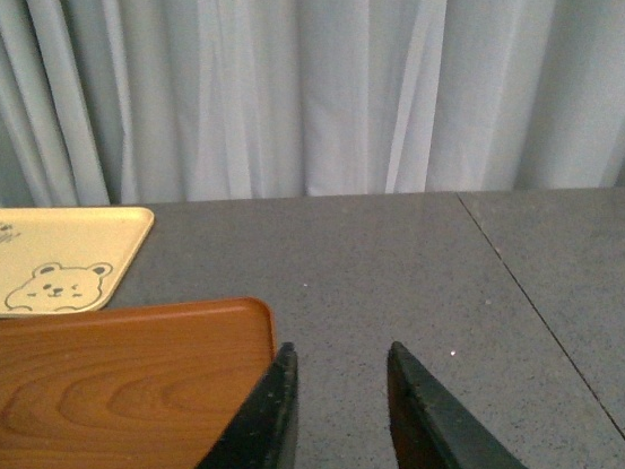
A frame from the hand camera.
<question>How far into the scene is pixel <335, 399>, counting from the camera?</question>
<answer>37.3 centimetres.</answer>
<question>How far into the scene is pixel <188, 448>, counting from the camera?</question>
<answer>33.3 centimetres.</answer>
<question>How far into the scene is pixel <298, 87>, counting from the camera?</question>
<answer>61.7 centimetres.</answer>
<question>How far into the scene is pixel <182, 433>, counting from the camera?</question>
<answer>34.3 centimetres.</answer>
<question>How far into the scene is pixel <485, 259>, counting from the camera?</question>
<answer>55.2 centimetres.</answer>
